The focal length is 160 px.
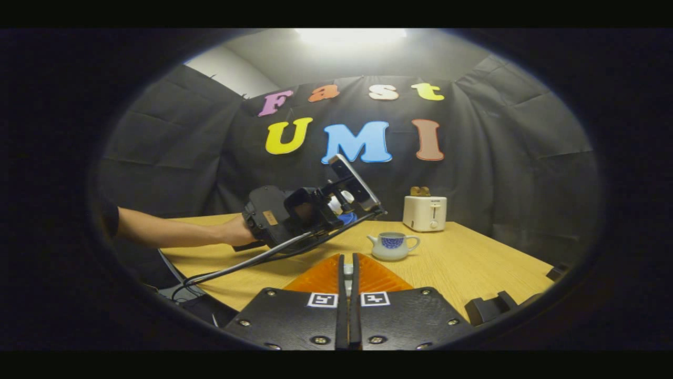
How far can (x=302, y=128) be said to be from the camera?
0.875 metres

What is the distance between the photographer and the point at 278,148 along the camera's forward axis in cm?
91.1

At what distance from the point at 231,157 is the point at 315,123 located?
0.615 meters

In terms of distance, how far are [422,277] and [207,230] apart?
40.1 centimetres

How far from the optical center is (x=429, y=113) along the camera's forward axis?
2.291 feet

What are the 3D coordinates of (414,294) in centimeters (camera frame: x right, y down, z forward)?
(4.2, 5.6, 6.3)

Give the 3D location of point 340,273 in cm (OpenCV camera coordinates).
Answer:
(0.3, 5.8, 10.4)

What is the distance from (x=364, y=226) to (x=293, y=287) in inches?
24.84

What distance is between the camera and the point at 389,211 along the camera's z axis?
780 mm

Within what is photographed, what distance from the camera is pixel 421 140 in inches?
28.59

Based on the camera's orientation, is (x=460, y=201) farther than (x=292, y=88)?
No

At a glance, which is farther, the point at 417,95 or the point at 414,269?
the point at 417,95

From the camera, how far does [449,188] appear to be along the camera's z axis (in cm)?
70.0

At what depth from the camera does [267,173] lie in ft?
2.999

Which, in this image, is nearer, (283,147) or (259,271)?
(259,271)

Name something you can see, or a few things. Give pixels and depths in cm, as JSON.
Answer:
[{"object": "lid", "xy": [347, 270], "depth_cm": 11.2}]

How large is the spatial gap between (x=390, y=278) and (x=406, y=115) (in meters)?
0.992

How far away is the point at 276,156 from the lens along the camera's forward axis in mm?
913
